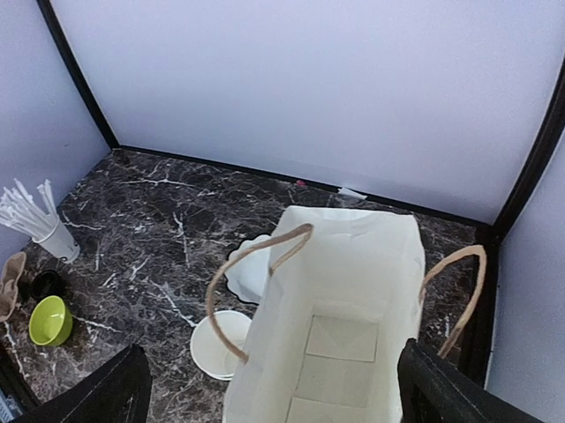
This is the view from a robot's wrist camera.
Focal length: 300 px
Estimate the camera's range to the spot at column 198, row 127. Depth: 73.6 cm.
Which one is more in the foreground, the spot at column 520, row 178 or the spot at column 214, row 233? The spot at column 520, row 178, it seems.
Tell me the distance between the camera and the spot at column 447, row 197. About 55.0 cm.
